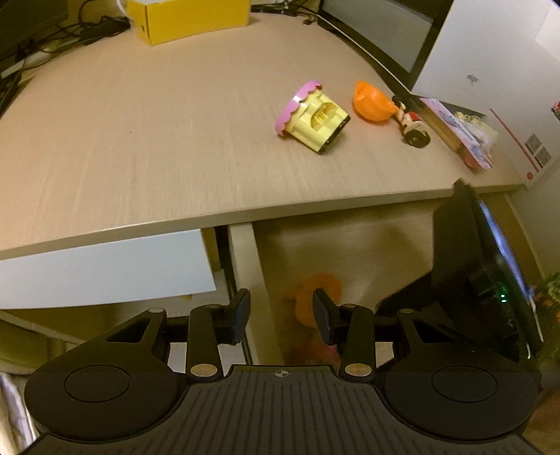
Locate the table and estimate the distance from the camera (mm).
(139, 139), 188 millimeters
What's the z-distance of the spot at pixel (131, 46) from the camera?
The camera is 291 millimeters from the spot at pixel (131, 46).
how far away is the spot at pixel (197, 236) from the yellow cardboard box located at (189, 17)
They're about 366 millimeters apart.
